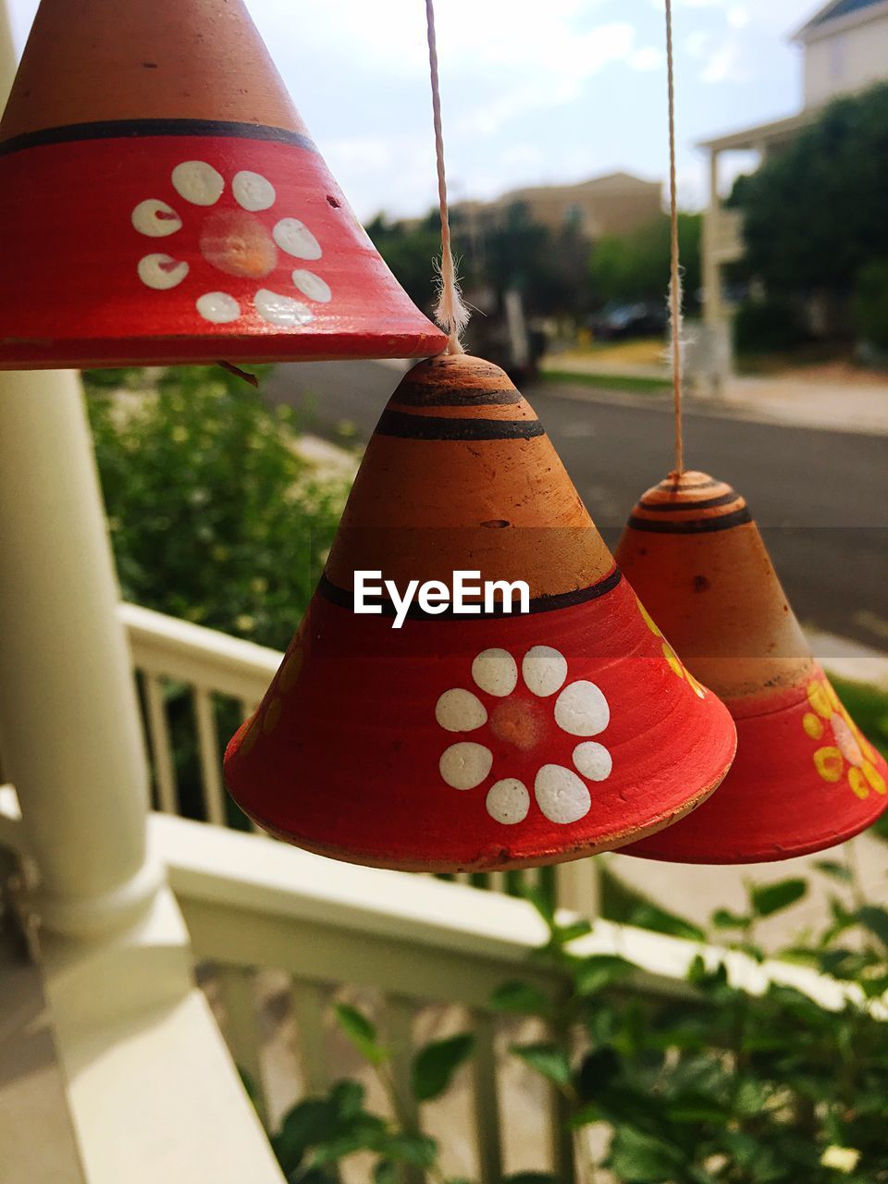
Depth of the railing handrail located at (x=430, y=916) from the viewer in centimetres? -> 177 cm
